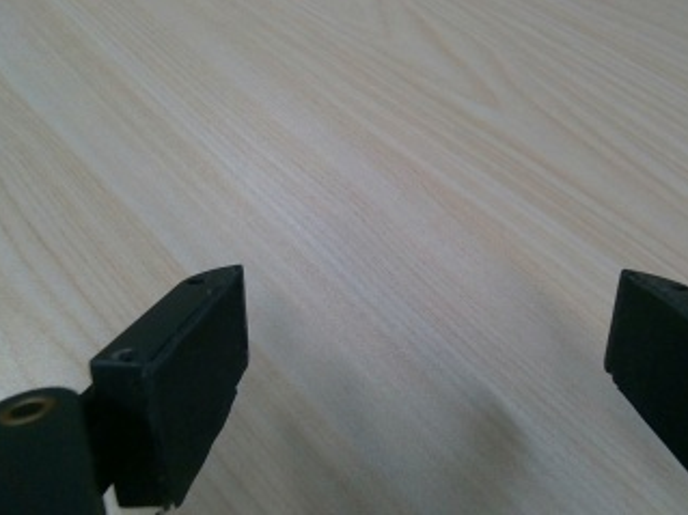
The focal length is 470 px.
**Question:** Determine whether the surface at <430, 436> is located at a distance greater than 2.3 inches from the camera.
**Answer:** Yes

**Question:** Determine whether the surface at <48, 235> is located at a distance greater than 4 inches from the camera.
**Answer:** Yes

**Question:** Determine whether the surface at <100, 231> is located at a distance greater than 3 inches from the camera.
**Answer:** Yes

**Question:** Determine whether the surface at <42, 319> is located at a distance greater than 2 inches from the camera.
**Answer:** Yes

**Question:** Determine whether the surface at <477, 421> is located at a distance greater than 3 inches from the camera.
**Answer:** Yes

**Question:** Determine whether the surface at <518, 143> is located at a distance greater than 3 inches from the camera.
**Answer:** Yes

